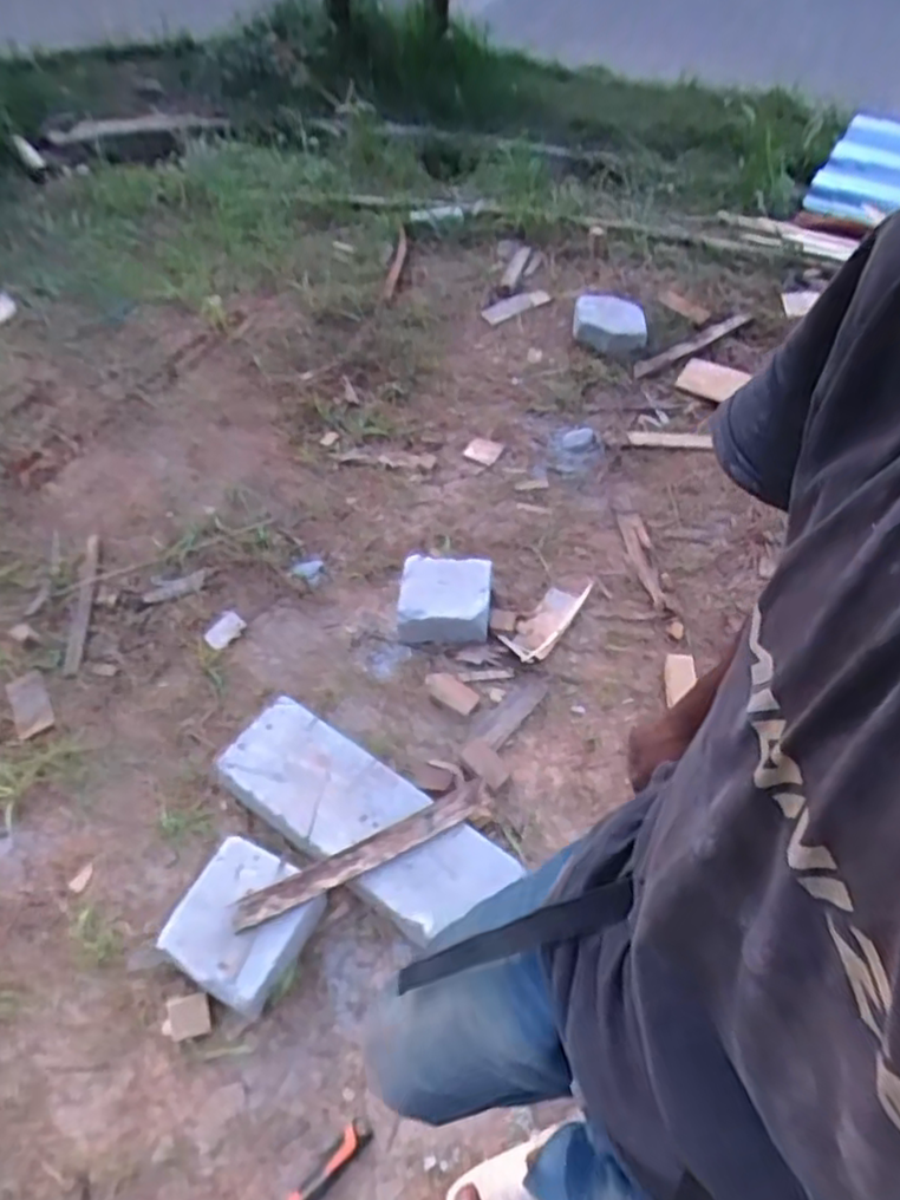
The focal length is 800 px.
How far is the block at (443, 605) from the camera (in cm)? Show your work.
Edge pixels: (396, 602), (490, 602)
Actual size ≈ 21.0 cm
Size in the image = 490 - 396 = 94 px
Depth = focal length * actual size / size in the image = 800 * 21.0 / 94 = 178.7 cm
